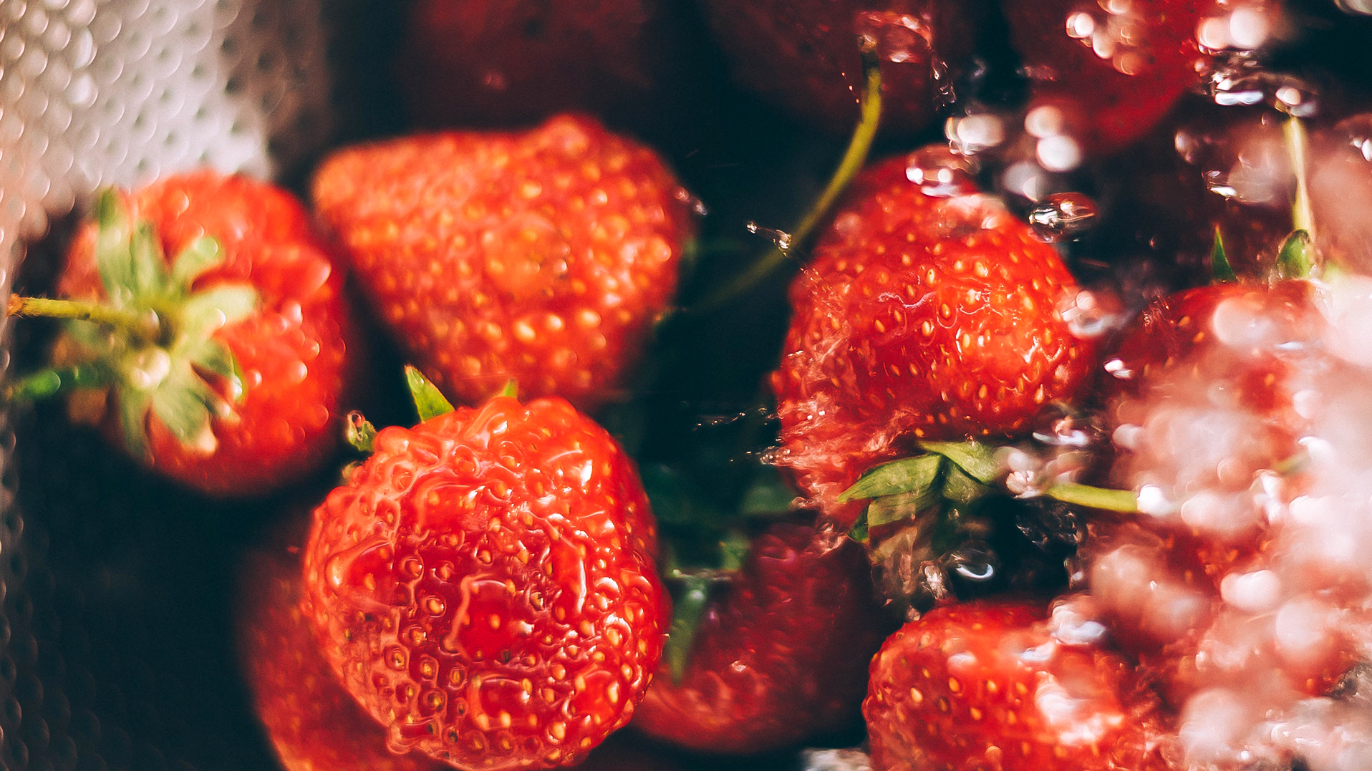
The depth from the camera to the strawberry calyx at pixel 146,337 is 21.5 cm.
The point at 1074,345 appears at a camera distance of 20.9 cm.
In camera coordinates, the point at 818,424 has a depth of 20.7 cm.
